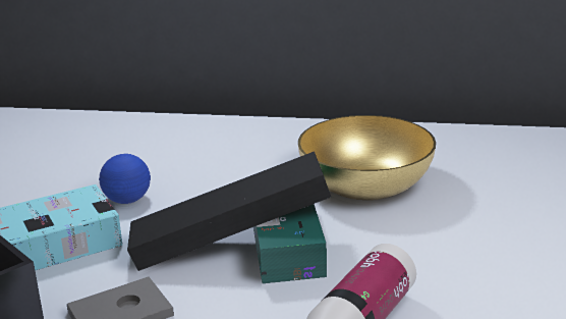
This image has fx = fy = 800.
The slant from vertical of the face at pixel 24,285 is 0 deg.
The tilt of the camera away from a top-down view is 65 deg.
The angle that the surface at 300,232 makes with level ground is 0 deg.
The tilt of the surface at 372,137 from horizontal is 62 deg.
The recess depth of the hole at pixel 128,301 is 0.6 centimetres.
